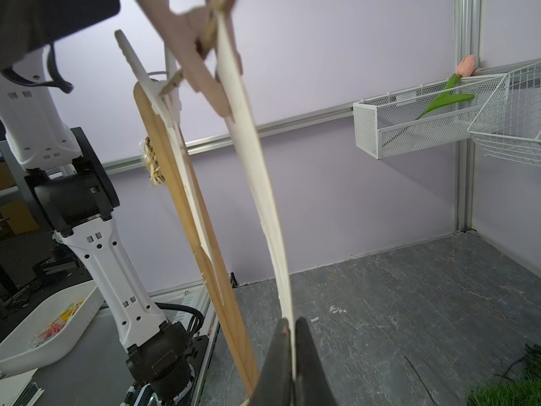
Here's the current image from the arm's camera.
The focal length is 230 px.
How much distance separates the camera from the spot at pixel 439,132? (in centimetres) 42.6 centimetres.
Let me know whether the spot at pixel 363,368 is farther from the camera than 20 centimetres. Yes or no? Yes.
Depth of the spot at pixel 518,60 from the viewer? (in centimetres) 42.0 centimetres.
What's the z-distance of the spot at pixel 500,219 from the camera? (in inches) 20.8 inches.
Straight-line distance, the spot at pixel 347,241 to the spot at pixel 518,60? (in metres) 0.524 metres.
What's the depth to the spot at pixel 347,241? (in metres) 0.688 metres.
